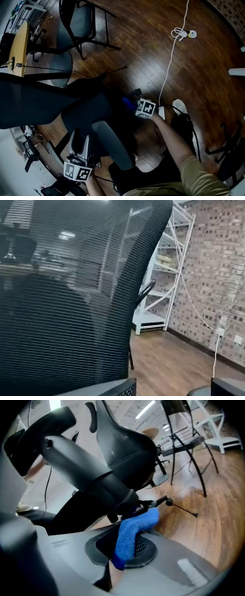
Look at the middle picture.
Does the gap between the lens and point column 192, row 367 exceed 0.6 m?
Yes

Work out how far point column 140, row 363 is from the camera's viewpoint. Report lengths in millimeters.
It's 1150 mm away.

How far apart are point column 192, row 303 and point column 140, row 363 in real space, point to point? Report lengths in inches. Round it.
Best guess: 44 in.

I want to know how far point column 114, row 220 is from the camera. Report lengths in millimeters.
Close to 231 mm.

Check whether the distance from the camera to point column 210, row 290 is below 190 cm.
Yes

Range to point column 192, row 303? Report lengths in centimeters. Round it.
Roughly 168 cm from the viewpoint.

